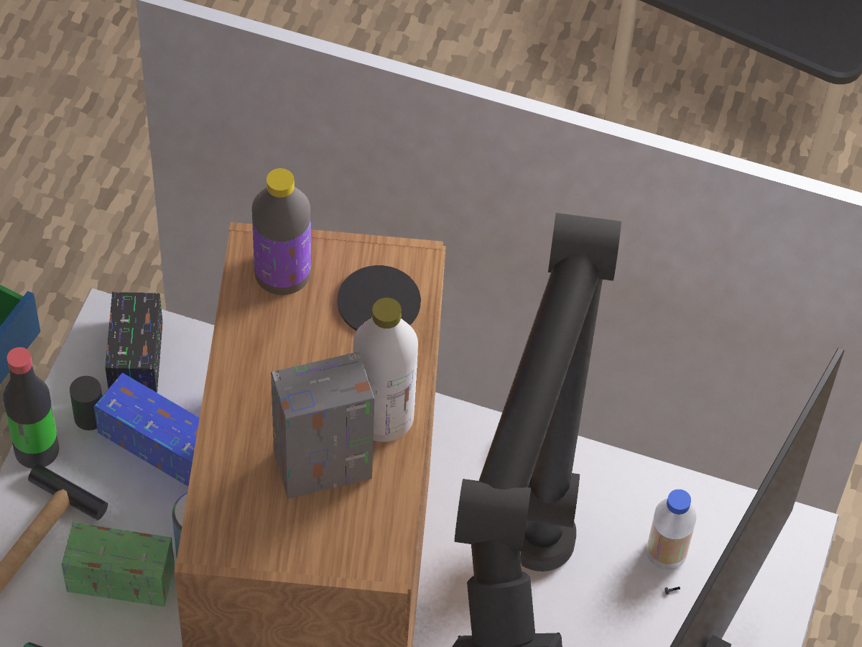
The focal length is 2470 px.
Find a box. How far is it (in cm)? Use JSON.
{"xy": [149, 426], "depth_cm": 326.0}
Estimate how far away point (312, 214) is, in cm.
358.8
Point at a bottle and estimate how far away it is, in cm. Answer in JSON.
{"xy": [389, 368], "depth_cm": 258.8}
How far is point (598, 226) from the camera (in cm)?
277.8
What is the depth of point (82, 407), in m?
3.286
